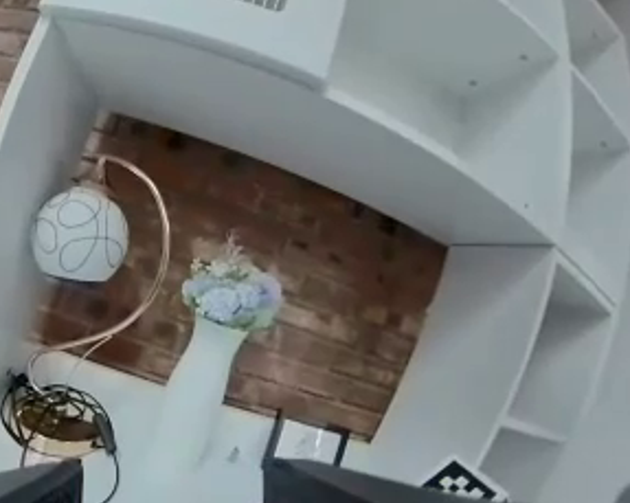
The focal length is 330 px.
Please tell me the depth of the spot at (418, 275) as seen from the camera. around 31 inches
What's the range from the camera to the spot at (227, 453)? around 20 inches
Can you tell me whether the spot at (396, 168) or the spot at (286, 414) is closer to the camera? the spot at (396, 168)
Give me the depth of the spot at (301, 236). around 26 inches
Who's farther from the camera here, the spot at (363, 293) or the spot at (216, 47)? the spot at (363, 293)
